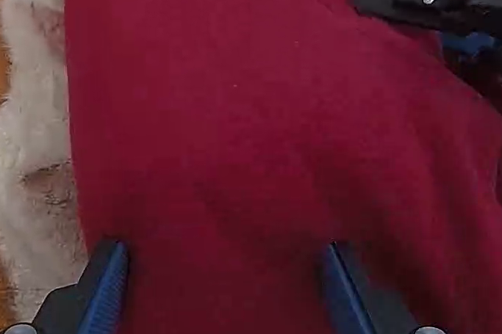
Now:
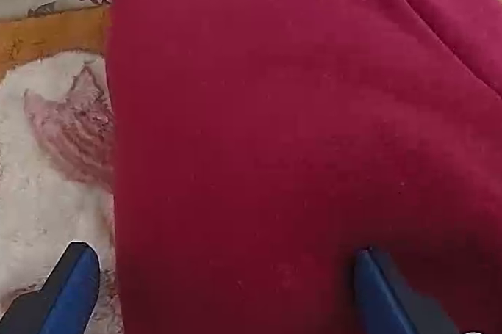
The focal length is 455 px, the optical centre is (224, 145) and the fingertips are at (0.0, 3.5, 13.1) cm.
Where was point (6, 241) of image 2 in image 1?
[25, 127]
